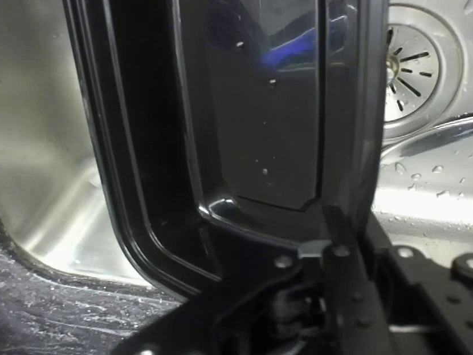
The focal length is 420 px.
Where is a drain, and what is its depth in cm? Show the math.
Pixel: (411, 61)
Edge pixels: (411, 113), (414, 29)
Size in pixels = sqrt((414 - 411)^2 + (113 - 29)^2) = 84 px
Actual size: about 6.8 cm
Depth = focal length * actual size / size in pixels = 420 * 6.8 / 84 = 34.0 cm
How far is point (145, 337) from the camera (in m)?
0.090
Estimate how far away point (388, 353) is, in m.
0.077
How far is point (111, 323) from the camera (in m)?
0.346
